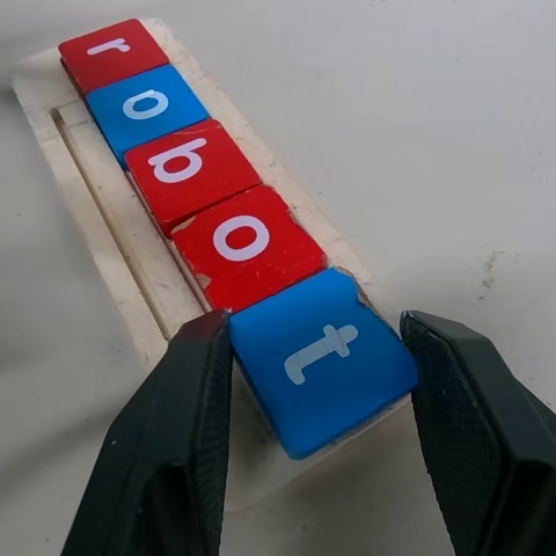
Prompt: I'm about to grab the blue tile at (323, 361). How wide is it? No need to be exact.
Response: About 1 inch.

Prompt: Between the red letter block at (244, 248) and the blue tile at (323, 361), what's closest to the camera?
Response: The blue tile.

